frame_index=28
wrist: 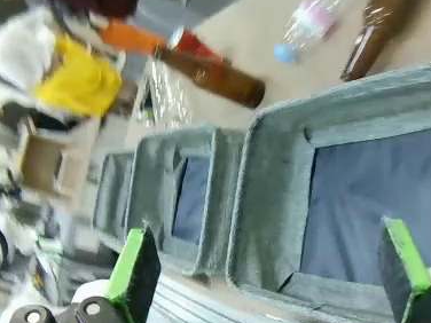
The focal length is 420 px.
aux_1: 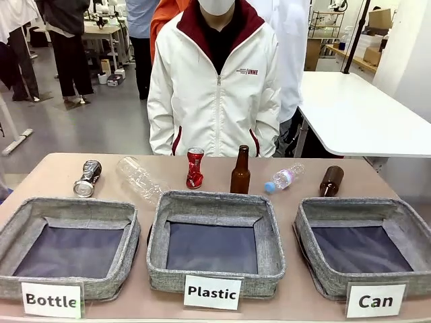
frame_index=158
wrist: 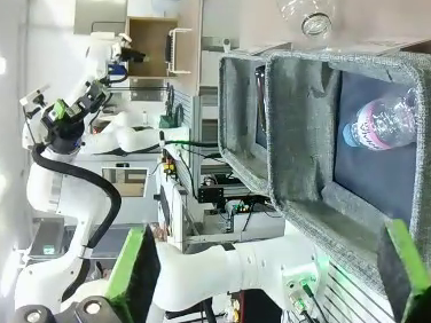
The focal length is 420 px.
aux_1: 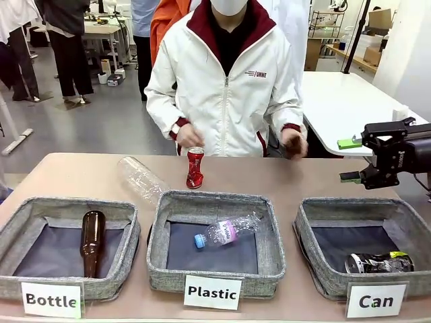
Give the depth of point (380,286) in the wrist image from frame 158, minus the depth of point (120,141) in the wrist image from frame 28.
-2.338 m
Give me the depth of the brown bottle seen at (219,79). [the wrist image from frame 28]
~0.638 m
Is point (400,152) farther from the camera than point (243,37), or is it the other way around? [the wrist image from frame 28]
point (243,37)
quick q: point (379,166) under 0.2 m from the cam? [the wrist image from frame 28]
no
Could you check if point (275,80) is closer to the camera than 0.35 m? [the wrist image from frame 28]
no
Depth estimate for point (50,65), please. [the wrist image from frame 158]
~5.116 m
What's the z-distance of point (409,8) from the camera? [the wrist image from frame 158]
~0.399 m
